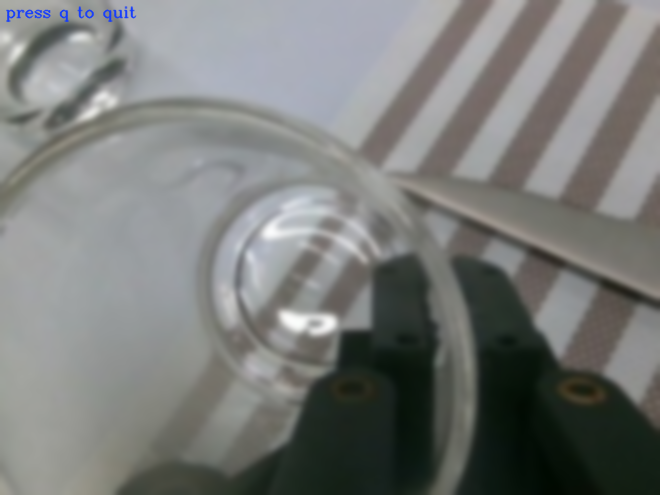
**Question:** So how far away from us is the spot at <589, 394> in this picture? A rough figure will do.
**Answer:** About 3 in from the camera.

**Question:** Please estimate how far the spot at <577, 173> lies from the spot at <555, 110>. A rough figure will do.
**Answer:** roughly 1 in

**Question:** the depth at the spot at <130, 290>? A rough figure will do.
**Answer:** That's 7 in.

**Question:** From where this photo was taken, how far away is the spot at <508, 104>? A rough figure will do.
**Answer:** Its depth is about 7 in.

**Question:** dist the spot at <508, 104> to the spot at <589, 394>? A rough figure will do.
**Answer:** Close to 5 in.

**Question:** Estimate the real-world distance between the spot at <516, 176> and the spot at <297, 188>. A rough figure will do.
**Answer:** I get 3 in.

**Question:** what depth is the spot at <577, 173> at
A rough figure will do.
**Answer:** Approximately 7 in.

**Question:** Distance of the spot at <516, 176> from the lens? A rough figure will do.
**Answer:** Looks like 7 in.

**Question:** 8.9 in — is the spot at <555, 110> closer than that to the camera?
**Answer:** yes

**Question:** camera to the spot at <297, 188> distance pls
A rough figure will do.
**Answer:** Around 7 in.

